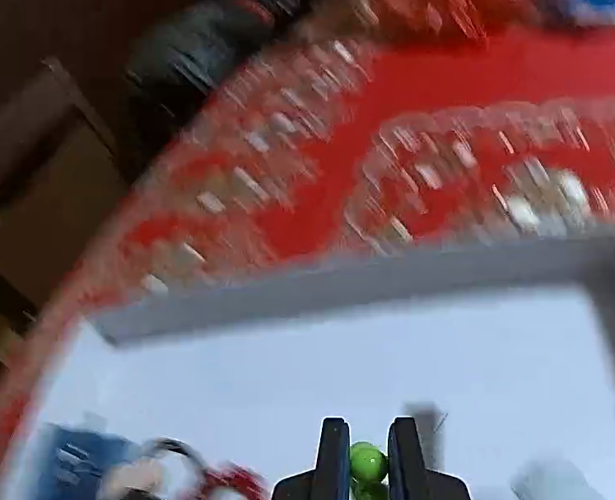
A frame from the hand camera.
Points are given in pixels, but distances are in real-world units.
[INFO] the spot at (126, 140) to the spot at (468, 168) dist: 76.2 centimeters.
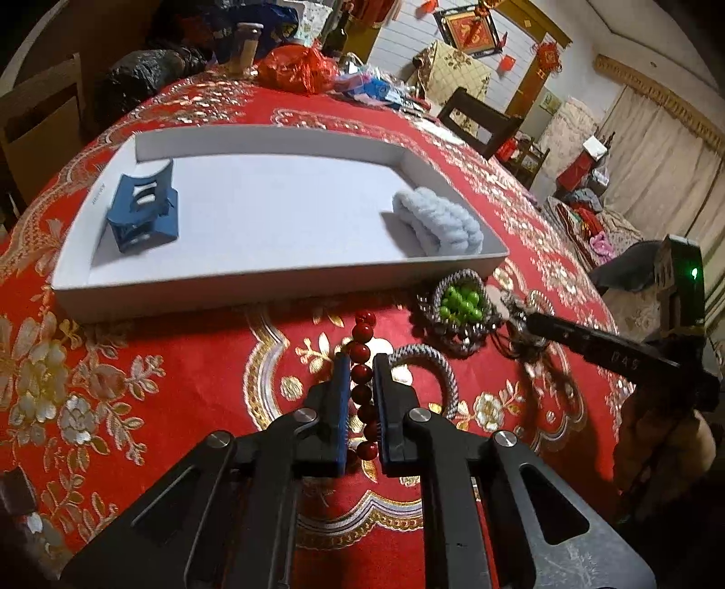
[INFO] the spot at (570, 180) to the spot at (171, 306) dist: 378.2 centimeters.
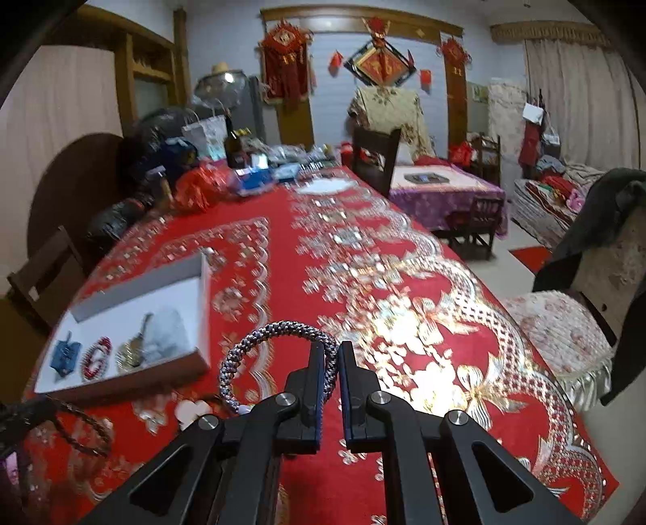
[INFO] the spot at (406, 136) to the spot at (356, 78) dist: 92.9 centimeters.
